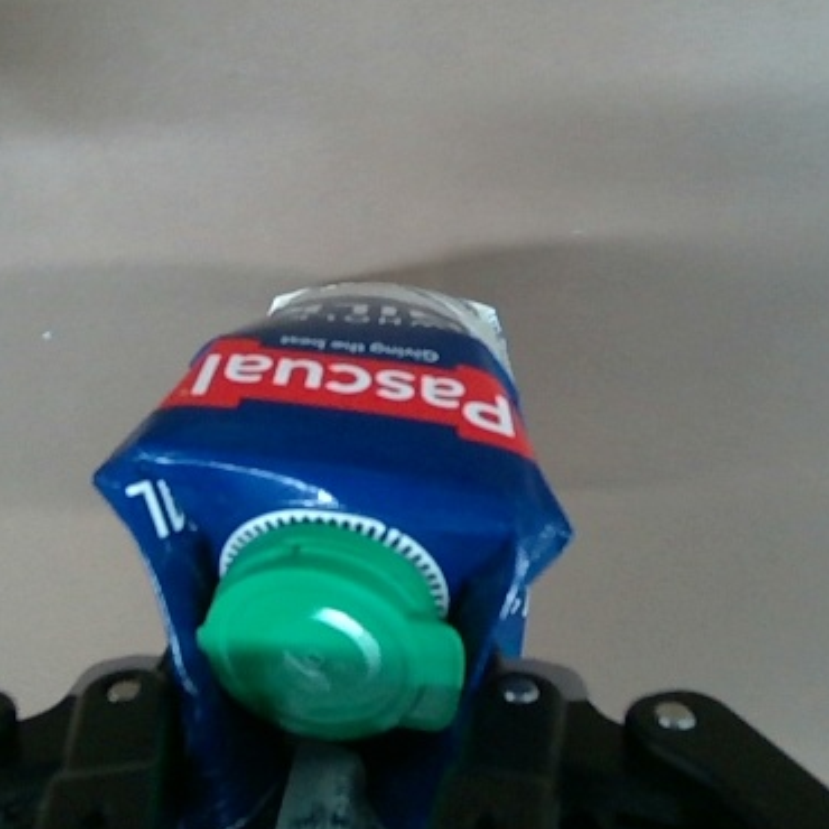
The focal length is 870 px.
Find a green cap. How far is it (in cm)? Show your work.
Pixel: (323, 635)
Endpoints: (222, 580), (458, 699)
Apparent size = sqrt((458 - 222)^2 + (699 - 580)^2) = 264 px
Actual size ≈ 3.6 cm
Depth = focal length * actual size / apparent size = 870 * 3.6 / 264 = 11.9 cm
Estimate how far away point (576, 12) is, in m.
0.312
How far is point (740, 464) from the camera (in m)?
0.357
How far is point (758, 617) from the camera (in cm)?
37.5
